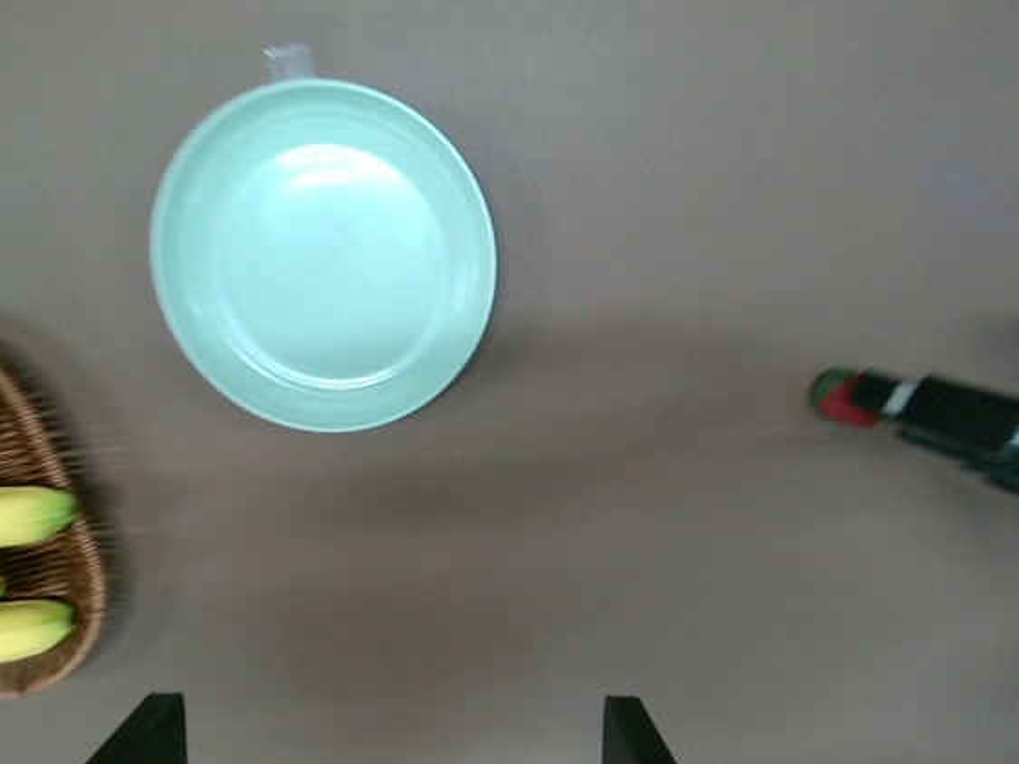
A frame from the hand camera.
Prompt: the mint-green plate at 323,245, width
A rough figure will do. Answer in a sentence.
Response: The span of the mint-green plate at 323,245 from edge to edge is 8 inches.

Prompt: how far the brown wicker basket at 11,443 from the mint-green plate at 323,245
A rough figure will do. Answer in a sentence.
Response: In the real scene, the brown wicker basket at 11,443 and the mint-green plate at 323,245 are separated by 10 inches, point to point.

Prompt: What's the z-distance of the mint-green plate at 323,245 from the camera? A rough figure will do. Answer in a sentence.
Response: Measured from the camera, the mint-green plate at 323,245 is 17 inches away.

